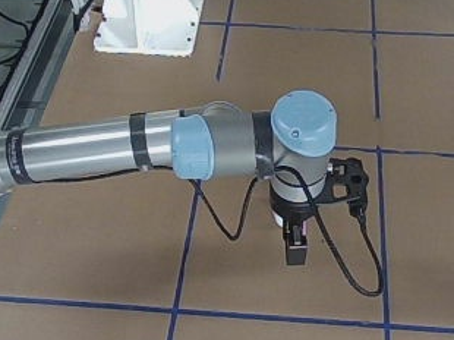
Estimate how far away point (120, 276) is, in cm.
106.3
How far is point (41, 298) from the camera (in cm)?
103.8
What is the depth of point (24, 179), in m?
0.733
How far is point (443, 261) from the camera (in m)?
1.089
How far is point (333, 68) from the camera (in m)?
1.392
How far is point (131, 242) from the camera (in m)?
1.106
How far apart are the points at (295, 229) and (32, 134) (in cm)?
38.4
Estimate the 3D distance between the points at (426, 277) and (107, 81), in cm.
89.0
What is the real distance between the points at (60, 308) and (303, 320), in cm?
46.2
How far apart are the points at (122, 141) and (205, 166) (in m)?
0.170
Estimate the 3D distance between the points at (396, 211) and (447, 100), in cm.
35.7
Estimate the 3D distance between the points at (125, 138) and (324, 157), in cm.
27.7
